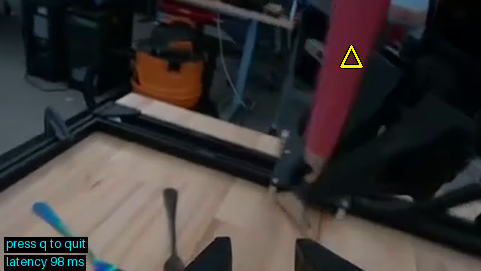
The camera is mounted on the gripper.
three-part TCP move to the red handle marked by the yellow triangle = 3 cm right, then 5 cm up, then 5 cm forward
